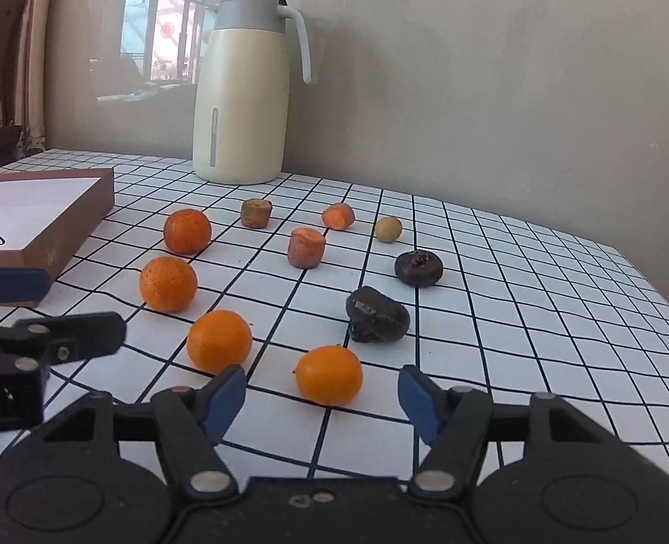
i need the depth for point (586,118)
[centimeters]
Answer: Estimated at 48.3 cm.
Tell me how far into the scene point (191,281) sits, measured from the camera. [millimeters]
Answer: Depth: 236 mm.
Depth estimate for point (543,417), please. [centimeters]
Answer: Somewhere near 7.4 cm.
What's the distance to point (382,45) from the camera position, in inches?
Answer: The camera is 19.9 in from point (382,45).
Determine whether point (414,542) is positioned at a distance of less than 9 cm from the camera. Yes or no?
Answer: Yes.
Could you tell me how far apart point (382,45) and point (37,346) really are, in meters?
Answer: About 0.580 m apart.
